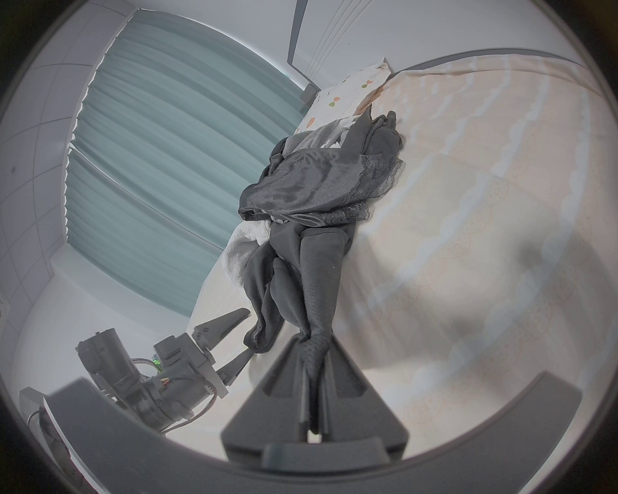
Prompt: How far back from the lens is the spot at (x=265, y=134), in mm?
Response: It's roughly 1241 millimeters from the lens.

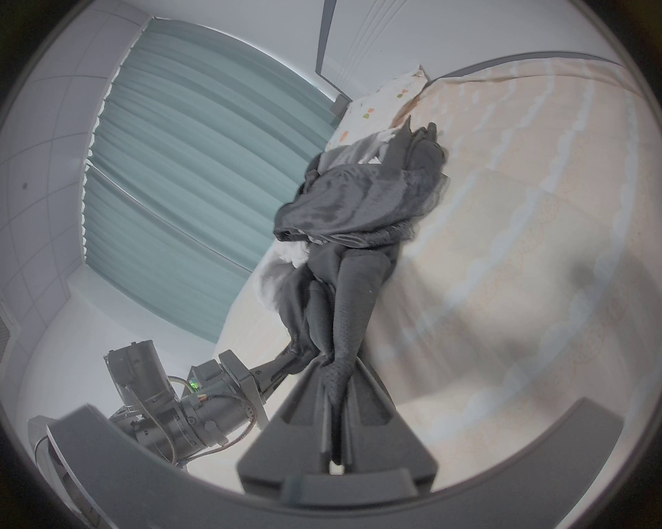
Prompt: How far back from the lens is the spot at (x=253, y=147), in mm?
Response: It's roughly 1210 millimeters from the lens.

